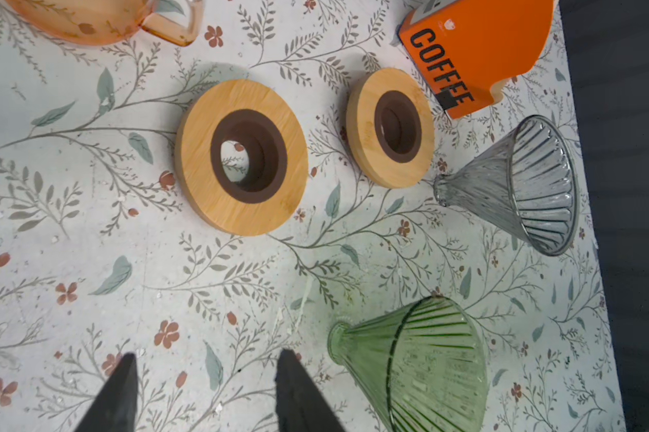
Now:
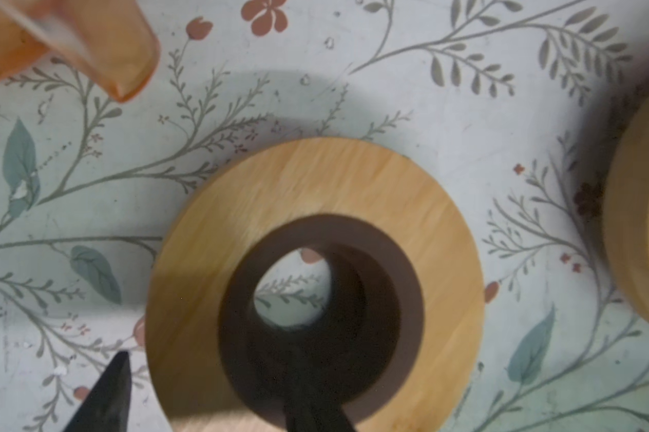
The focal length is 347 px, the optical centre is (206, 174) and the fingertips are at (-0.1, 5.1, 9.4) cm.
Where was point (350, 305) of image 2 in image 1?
[257, 167]
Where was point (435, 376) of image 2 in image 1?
[292, 183]
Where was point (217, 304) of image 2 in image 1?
[209, 143]
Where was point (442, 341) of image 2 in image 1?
[293, 168]
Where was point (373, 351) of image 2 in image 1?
[268, 176]
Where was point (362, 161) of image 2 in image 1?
[259, 90]
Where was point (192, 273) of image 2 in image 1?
[199, 128]
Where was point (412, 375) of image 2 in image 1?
[284, 182]
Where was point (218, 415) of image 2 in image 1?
[212, 194]
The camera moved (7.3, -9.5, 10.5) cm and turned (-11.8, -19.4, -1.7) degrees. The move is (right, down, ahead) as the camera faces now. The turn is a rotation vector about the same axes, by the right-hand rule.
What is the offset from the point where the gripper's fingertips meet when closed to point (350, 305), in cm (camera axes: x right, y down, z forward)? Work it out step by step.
In image 1: (257, 167)
Lens distortion: small
With the camera's turn undone = (257, 167) rotated by (11.8, 19.4, 1.7) degrees = (394, 92)
Shift in y = 92 - 305 = -213 px
Pixels from centre = 92 - 174 = -82 px
Depth = (focal length * move down - pixels from centre * move ahead) / shift = (347 * (-9.5) - (-82) * 10.5) / (-213) = (-3296.5 - (-861)) / (-213) = -2435.5 / (-213) = 11.4 cm
Right of the camera ≈ 4.8 cm
Down from the camera ≈ 4.1 cm
From the fingertips = (right, down, depth) - fingertips = (4.8, 4.1, 11.4) - (-0.1, 5.1, 9.4) = (4.9, -1.0, 2.0) cm
Is that point where the fingertips would close? no
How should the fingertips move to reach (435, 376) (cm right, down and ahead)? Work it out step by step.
In image 1: (292, 183)
Lens distortion: small
With the camera's turn undone = (292, 183) rotated by (11.8, 19.4, 1.7) degrees = (438, 111)
Shift in y = 111 - 376 = -265 px
Pixels from centre = 111 - 174 = -63 px
Depth = (focal length * move down - pixels from centre * move ahead) / shift = (347 * (-9.5) - (-63) * 10.5) / (-265) = (-3296.5 - (-661.5)) / (-265) = -2635 / (-265) = 9.9 cm
Right of the camera ≈ 6.6 cm
Down from the camera ≈ 5.5 cm
From the fingertips = (right, down, depth) - fingertips = (6.6, 5.5, 9.9) - (-0.1, 5.1, 9.4) = (6.7, 0.4, 0.5) cm
Is that point where the fingertips would close? no
